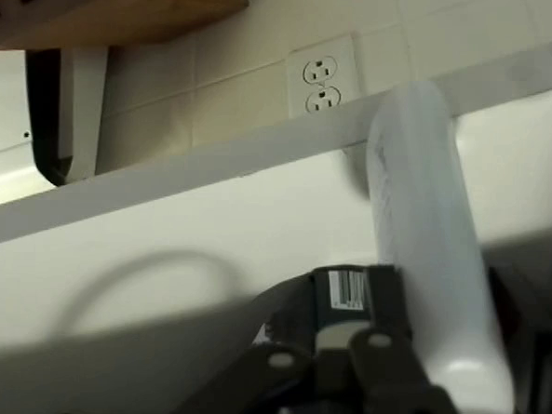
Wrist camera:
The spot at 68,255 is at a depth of 27.9 cm.
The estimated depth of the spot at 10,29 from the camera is 50.5 cm.
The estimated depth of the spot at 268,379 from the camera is 11.4 cm.
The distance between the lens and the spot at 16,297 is 30.6 cm.
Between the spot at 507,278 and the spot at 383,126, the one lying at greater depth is the spot at 383,126.
